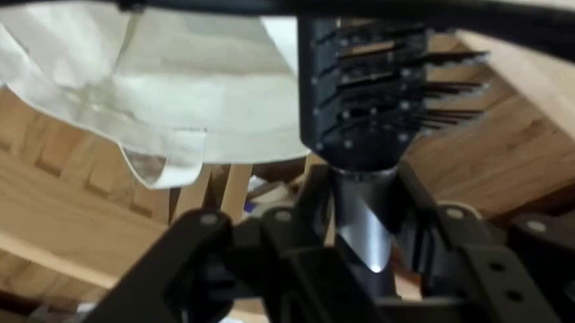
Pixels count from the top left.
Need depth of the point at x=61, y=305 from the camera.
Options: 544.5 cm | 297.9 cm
297.9 cm
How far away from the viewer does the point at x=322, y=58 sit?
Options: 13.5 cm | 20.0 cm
13.5 cm
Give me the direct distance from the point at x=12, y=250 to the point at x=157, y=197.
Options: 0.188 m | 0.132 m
0.132 m
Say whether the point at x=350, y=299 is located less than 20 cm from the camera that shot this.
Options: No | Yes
Yes
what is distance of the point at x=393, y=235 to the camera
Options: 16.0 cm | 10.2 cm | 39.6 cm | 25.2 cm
16.0 cm
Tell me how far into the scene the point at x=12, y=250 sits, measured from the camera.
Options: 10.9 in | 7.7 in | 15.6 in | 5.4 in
15.6 in
